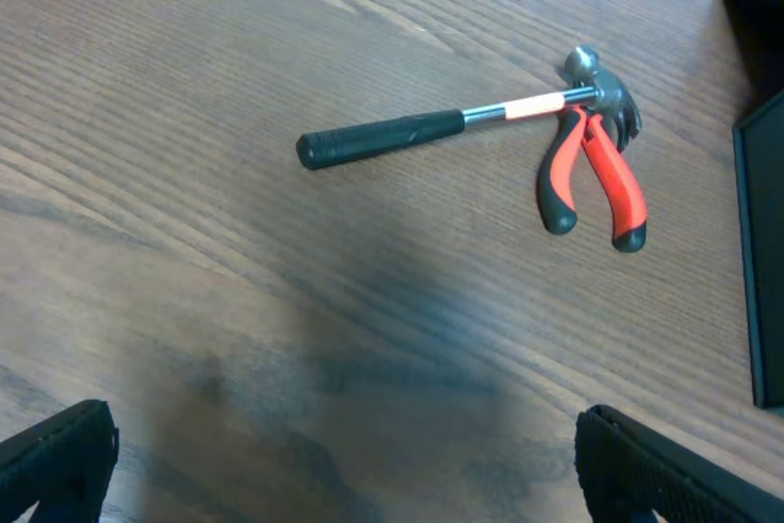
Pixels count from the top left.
### Measure how far the red-handled pliers at pixel (581, 124) is from the gripper's fingertips. A rough figure will do.
About 22 cm from the red-handled pliers at pixel (581, 124).

